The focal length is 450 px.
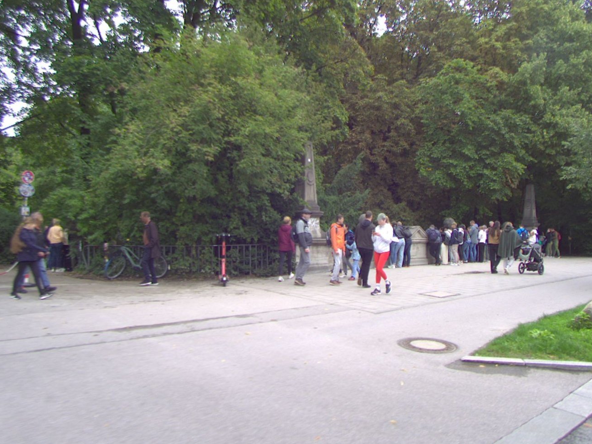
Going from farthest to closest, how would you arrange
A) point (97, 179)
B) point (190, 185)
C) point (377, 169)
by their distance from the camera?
1. point (377, 169)
2. point (97, 179)
3. point (190, 185)

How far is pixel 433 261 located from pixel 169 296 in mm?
13208

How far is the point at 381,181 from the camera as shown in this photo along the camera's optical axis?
1191 inches

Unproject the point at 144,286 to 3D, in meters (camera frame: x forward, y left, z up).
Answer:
(10.27, 3.48, -1.42)

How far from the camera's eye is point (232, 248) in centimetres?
1298

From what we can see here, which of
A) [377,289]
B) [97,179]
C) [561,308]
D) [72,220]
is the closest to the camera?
[561,308]

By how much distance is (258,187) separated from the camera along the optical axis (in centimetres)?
1273

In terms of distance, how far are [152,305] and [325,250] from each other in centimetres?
766

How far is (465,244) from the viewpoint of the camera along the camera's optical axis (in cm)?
2025

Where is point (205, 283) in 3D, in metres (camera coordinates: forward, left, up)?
(10.97, 2.21, -1.45)

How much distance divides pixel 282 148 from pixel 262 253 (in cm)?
304

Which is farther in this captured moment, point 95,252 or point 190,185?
point 95,252

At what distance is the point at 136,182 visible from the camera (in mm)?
12378

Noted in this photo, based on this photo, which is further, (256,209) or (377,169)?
(377,169)

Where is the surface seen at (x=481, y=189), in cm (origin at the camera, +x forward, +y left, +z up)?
(2455, -1000, 170)

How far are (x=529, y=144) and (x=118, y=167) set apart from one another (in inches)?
925

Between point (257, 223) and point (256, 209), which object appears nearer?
point (257, 223)

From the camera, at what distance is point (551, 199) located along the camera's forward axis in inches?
1351

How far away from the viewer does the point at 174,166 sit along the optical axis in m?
12.1

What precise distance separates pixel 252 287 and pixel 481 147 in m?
19.0

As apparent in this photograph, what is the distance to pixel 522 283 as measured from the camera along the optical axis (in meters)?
11.7

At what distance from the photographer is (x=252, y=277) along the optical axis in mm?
12516

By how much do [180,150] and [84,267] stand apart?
4548 mm
